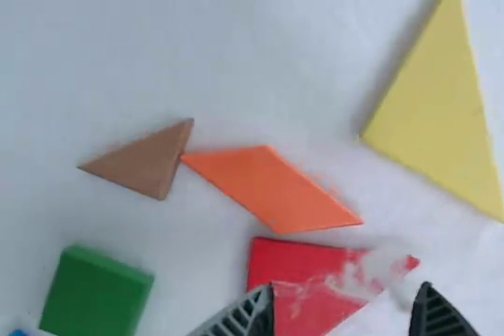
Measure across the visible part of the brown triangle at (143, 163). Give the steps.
Real span ≈ 2.5 cm
Edges: (134, 140), (158, 199)
Span in pixels = √((158 - 134)² + (199 - 140)²) = 64 px
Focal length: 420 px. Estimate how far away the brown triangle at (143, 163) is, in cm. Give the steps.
Distance from the camera = focal length · real span / span in pixels = 420 · 2.5 / 64 = 16.4 cm
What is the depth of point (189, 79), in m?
0.167
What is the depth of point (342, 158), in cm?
17.3
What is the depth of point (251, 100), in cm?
16.9
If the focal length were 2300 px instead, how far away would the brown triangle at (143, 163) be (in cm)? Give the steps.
Distance from the camera = focal length · real span / span in pixels = 2300 · 2.5 / 64 = 89.8 cm
